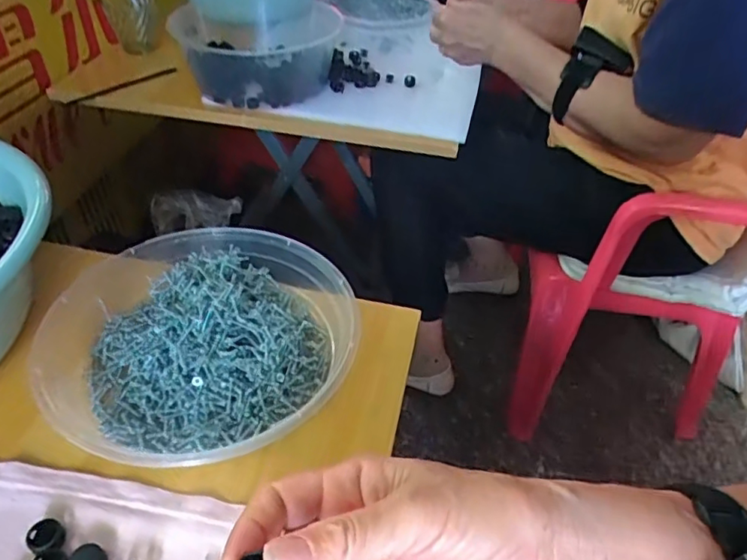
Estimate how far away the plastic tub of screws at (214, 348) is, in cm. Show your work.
Opposite edges: (31, 348), (357, 348)
Actual size ≈ 23.1 cm
Apparent size = 357 − 31 = 326 px
Focal length ≈ 570 px
Distance = focal length × actual size ÷ apparent size = 570 × 23.1 ÷ 326 = 40.4 cm
